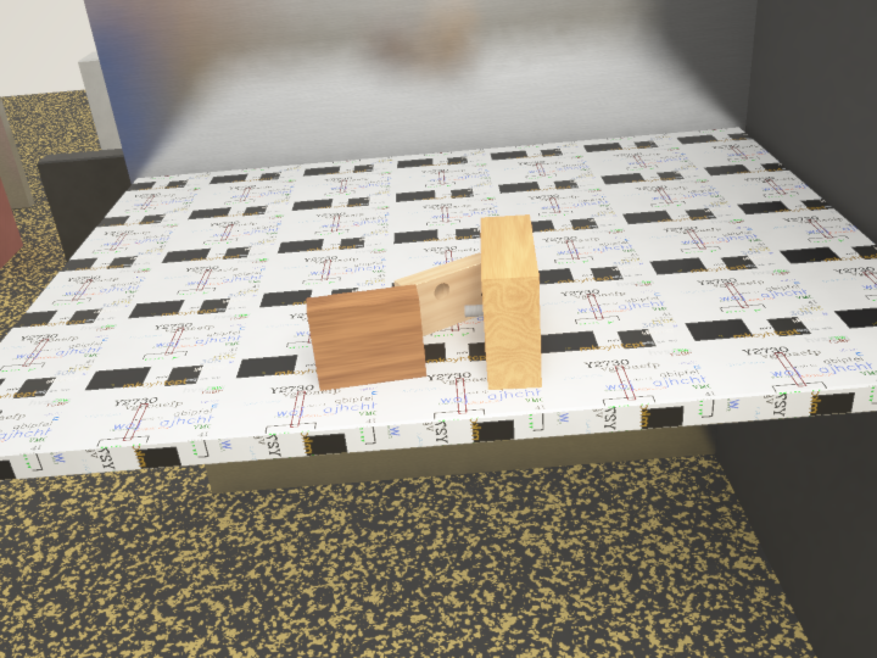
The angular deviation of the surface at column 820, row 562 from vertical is 0 deg.
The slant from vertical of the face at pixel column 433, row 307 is 0 deg.
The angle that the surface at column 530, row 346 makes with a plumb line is 0 deg.
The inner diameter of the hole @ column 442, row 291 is 19mm.
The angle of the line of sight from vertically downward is 61 deg.
